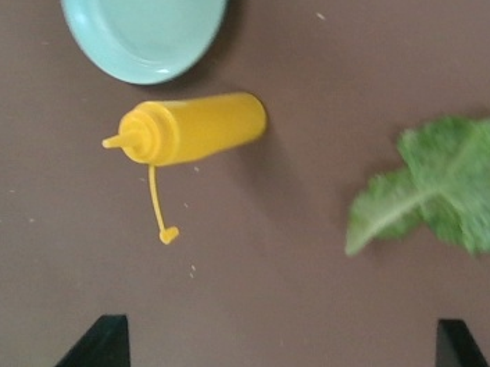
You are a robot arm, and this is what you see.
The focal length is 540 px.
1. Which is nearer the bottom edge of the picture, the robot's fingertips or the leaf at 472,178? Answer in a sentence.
The robot's fingertips are nearer the bottom of the picture than the leaf at 472,178.
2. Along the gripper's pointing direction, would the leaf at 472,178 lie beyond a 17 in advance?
no
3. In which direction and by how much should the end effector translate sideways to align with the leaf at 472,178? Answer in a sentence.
The horizontal offset in the image from the tool tip to the leaf at 472,178 is 5.2 in right.
